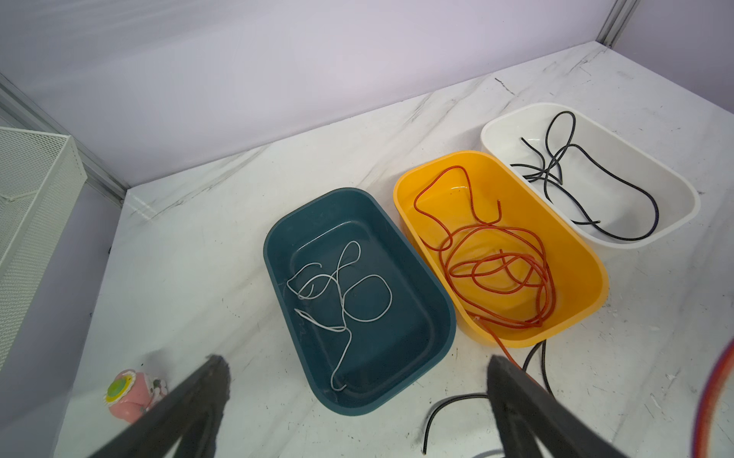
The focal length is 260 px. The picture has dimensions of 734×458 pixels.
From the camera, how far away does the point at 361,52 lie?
0.509m

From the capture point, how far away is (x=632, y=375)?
27.2 centimetres

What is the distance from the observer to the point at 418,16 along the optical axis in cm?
49.2

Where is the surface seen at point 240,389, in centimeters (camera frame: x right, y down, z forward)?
(-14.5, 18.6, 31.2)

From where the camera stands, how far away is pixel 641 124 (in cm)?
45.8

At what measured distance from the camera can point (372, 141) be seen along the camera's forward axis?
52.1cm

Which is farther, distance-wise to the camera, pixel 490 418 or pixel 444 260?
pixel 444 260

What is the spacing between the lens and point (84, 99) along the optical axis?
1.441 ft

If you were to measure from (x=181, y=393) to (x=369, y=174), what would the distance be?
0.428 m

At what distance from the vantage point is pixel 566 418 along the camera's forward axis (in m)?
0.066

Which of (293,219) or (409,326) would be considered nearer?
(409,326)

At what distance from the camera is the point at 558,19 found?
58.0 cm

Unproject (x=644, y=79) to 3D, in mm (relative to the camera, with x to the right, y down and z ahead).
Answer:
(574, -274, 519)

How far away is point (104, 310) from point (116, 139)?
12.08 inches

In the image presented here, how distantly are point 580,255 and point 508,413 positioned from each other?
290 mm

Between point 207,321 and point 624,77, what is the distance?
88.0 centimetres

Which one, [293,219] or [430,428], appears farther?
[293,219]

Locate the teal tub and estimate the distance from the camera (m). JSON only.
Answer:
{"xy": [433, 302], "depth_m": 0.306}
